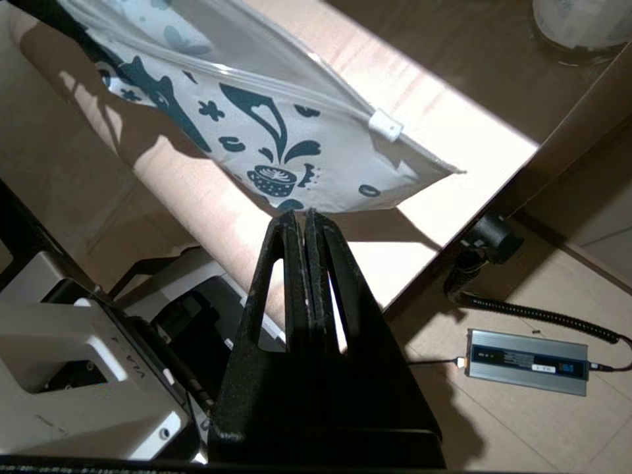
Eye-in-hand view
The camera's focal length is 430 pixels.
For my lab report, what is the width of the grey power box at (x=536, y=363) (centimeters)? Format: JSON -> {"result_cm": 10.3}
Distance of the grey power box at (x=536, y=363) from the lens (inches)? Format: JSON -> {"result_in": 35.4}
